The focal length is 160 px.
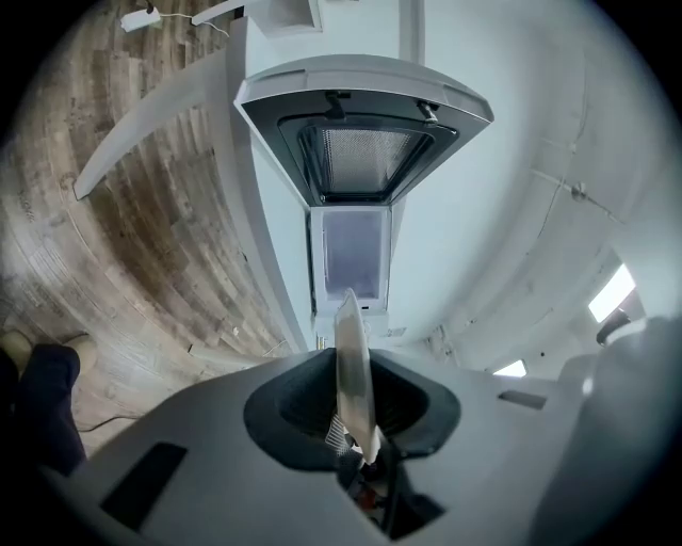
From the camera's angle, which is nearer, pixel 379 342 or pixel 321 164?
pixel 321 164

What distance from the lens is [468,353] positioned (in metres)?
2.423

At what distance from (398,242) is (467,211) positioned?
876 mm

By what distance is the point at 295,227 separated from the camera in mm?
354

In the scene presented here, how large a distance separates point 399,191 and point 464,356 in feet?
11.962

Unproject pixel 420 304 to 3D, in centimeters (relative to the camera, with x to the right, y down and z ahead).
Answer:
(131.5, 55.0, 256.9)

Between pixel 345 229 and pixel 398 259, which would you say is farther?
pixel 398 259

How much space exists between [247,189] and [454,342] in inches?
154.15

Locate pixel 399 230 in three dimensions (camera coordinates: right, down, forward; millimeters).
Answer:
(601, -448, 1655)

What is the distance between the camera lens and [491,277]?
1970mm

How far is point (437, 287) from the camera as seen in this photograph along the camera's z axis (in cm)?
230.5

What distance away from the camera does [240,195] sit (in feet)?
0.615

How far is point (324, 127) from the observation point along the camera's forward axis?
0.465 ft

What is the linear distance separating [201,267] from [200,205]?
0.373m

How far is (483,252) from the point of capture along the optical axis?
184.8 centimetres

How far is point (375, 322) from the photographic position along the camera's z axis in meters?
0.506

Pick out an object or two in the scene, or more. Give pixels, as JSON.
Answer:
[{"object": "plate", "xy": [351, 358]}]

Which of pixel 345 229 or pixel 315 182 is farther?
pixel 345 229
